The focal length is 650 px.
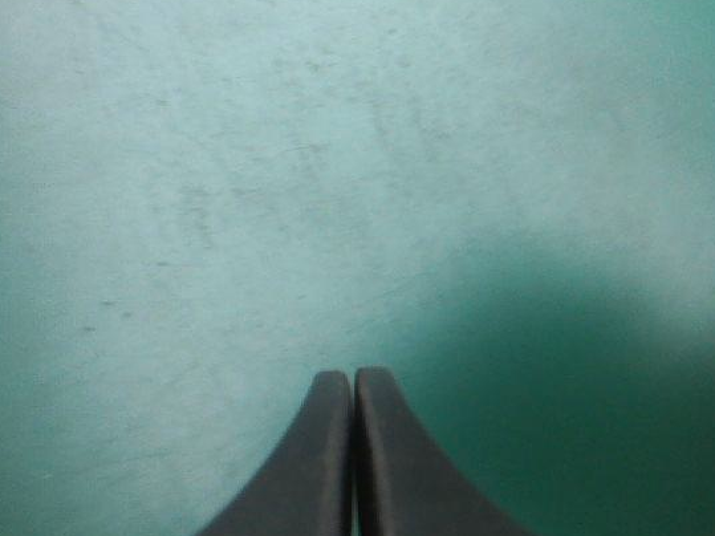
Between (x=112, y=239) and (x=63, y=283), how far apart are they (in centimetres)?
3.1

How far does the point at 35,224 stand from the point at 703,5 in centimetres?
44.2

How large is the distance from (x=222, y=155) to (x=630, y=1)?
0.308 metres

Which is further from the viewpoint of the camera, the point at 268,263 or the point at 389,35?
the point at 389,35

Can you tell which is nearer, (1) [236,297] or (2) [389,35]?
(1) [236,297]

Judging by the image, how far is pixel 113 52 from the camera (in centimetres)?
36.2

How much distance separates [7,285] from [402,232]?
0.197m

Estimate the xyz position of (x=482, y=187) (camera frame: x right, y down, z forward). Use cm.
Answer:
(7.4, -4.8, 38.8)

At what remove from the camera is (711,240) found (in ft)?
1.308

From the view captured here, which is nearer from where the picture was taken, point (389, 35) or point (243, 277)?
point (243, 277)

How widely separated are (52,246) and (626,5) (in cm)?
40.0

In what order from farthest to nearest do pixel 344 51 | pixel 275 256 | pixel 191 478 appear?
pixel 344 51 → pixel 275 256 → pixel 191 478

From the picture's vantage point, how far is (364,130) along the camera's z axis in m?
0.382

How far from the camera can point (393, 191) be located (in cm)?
37.1

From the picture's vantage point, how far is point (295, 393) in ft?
1.026

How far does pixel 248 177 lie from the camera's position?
35.1 cm

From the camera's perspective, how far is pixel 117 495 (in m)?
0.275

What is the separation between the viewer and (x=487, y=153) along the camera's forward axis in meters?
0.398

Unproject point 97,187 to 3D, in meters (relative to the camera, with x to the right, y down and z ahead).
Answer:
(-0.130, -0.040, 0.327)

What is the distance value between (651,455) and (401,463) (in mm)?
313

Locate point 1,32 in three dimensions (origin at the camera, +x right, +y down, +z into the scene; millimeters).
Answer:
(-191, -127, 350)

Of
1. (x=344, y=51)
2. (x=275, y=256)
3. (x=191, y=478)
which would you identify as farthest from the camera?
(x=344, y=51)

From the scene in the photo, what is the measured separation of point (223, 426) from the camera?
0.977ft
